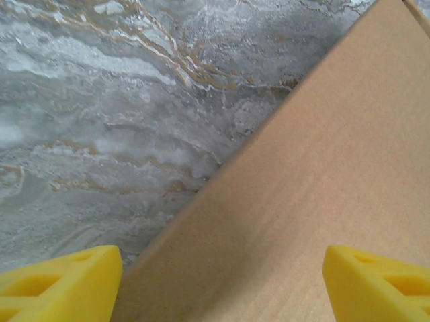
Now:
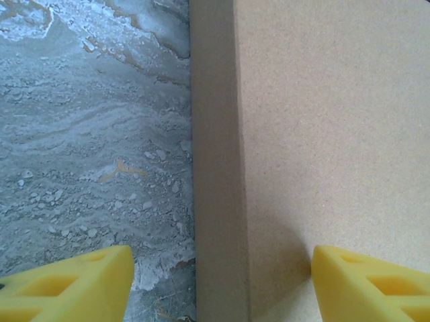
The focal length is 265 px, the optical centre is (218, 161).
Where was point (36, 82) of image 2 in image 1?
[18, 231]
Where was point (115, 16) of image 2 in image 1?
[74, 151]
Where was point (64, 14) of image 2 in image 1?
[32, 167]
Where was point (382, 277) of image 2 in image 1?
on the gripper
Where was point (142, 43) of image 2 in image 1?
[102, 165]
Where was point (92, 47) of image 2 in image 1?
[58, 186]
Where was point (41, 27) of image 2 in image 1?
[16, 184]
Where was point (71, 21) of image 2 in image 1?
[38, 171]
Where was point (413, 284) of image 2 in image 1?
on the gripper
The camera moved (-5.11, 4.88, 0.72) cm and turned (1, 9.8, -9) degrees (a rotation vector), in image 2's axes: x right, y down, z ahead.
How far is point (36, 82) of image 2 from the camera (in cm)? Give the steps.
Match in image 1: (18, 231)
Lens distortion: small
Corrected for the turn = (18, 231) rotated by (-1, -9.8, 9) degrees = (-77, 207)
Parallax in y = 207 − 82 = 125 px
Pixels from centre = 207 − 161 = 46 px
Depth = (focal length × move down − pixels from centre × move ahead) ÷ parallax = (265 × 4.88 − 46 × 0.72) ÷ 125 = (1293.2 − 33.12) ÷ 125 = 1260.08 ÷ 125 = 10.1 cm
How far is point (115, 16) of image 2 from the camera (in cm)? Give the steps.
Match in image 1: (74, 151)
Lens distortion: small
Corrected for the turn = (74, 151) rotated by (-1, -9.8, 9) degrees = (13, 126)
Parallax in y = 126 − 16 = 110 px
Pixels from centre = 126 − 161 = -35 px
Depth = (focal length × move down − pixels from centre × move ahead) ÷ parallax = (265 × 4.88 − (-35) × 0.72) ÷ 110 = (1293.2 − (-25.2)) ÷ 110 = 1318.4 ÷ 110 = 12.0 cm
